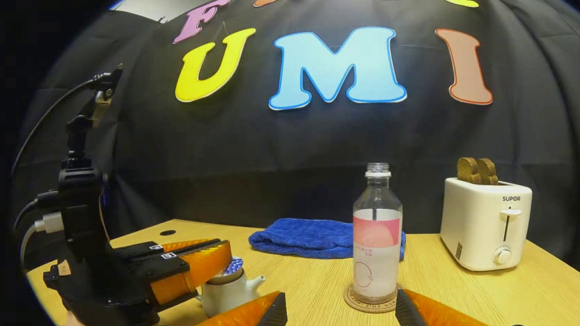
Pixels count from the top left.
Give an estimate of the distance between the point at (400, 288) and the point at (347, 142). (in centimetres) around 36.7 centimetres
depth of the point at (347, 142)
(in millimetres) around 495 millimetres
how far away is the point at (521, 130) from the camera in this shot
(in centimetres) around 34.1 centimetres
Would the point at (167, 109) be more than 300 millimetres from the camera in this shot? yep
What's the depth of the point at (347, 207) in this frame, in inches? around 19.5 inches
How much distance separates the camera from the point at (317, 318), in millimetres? around 187 millimetres
